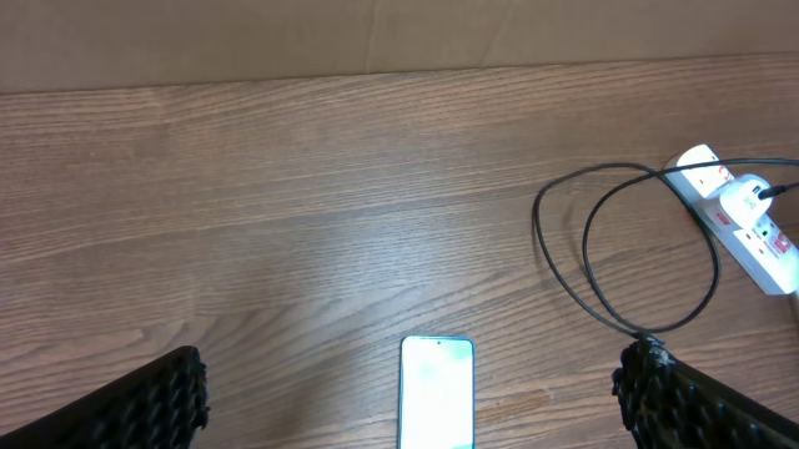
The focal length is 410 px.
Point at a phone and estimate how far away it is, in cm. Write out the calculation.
Position in the image: (437, 367)
Edge pixels: (400, 392), (472, 392)
Size in the image = 472 - 400 = 72 px
True size ≈ 7.4 cm
Distance from the camera = focal length × true size / size in the image = 410 × 7.4 / 72 = 42.1 cm
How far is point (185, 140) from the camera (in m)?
0.429
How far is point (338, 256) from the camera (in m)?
0.428
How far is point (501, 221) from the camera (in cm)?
47.0
